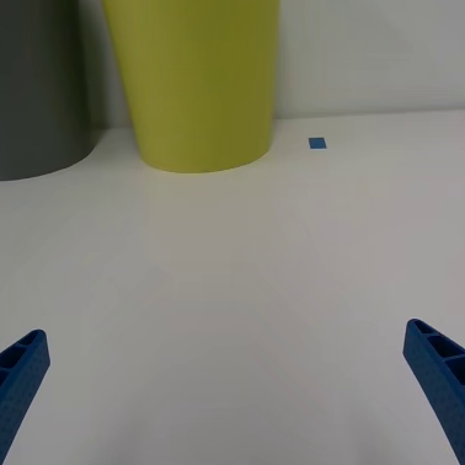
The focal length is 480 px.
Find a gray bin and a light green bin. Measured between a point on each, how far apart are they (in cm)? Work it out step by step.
Gray bin: at (10, 70), depth: about 48.8 cm
Light green bin: at (194, 49), depth: about 45.9 cm
Gap in the image plane: about 19.0 cm
Depth gap = 48.8 - 45.9 = 2.9 cm
Total distance = sqrt(gap in the image plane^2 + depth gap^2) = sqrt(19.0^2 + 2.9^2) = 19.2 cm
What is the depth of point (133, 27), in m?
0.460
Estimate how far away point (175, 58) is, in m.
0.464
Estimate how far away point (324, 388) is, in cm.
25.6
